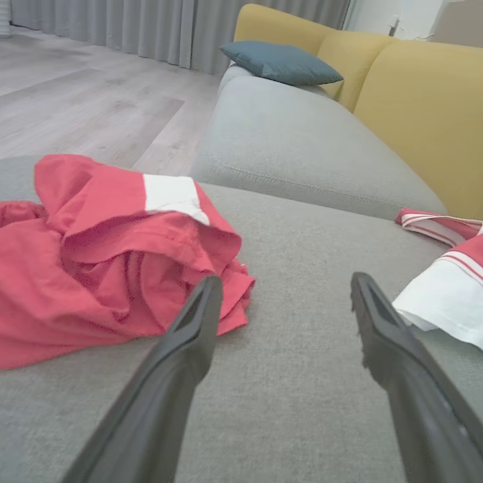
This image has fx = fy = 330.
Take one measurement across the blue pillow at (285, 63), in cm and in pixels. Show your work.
Actual size: about 63.9 cm
Endpoints: (221, 46), (342, 79)
Size in the image = sqrt((342 - 221)^2 + (79 - 46)^2) = 125 px
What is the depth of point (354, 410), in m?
0.204
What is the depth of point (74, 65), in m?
2.210
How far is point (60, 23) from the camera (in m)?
2.930
